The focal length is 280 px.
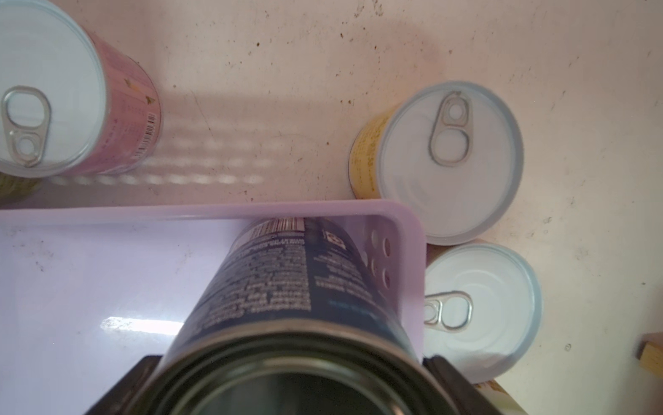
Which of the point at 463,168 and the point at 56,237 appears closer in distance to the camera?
the point at 463,168

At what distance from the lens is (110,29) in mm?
167

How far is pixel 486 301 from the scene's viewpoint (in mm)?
165

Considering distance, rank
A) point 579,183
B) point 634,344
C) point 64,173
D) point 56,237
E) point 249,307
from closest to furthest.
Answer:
point 249,307 < point 64,173 < point 56,237 < point 579,183 < point 634,344

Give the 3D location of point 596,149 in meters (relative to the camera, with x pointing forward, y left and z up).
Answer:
(0.232, -0.191, 0.039)

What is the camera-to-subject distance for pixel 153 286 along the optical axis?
191 millimetres

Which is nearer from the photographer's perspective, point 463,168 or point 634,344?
point 463,168

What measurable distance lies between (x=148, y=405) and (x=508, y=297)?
0.174 meters

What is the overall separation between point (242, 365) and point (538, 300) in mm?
170

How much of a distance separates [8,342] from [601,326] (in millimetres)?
456

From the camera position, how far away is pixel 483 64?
21.0 cm

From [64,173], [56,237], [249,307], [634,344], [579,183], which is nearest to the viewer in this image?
[249,307]

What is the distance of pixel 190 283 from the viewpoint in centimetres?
19.5

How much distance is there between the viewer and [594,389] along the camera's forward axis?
0.852 ft

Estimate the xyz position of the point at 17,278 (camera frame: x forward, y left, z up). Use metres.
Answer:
(0.175, 0.223, -0.047)

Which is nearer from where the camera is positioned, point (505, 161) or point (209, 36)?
point (505, 161)

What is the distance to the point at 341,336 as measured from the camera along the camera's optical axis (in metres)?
0.064

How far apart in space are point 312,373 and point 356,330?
0.046ft

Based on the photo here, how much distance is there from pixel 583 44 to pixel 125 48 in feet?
1.018

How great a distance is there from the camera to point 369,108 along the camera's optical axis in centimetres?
20.1

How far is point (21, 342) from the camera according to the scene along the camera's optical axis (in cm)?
18.1

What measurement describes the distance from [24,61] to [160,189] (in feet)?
0.292

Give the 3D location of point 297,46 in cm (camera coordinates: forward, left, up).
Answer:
(18.8, 2.4, 9.9)
